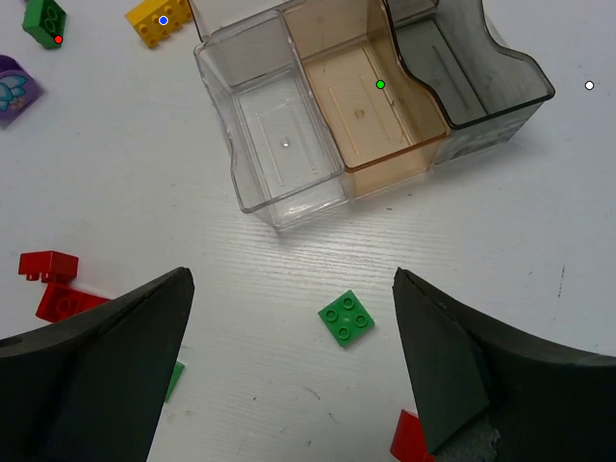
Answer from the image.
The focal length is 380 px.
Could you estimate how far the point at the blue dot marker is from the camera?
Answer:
roughly 38.9 cm
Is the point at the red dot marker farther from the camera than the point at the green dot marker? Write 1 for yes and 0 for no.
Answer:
1
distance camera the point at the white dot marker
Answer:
roughly 32.5 cm
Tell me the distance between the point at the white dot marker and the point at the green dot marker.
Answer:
roughly 18.0 cm
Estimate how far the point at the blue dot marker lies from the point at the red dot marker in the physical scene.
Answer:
roughly 13.7 cm
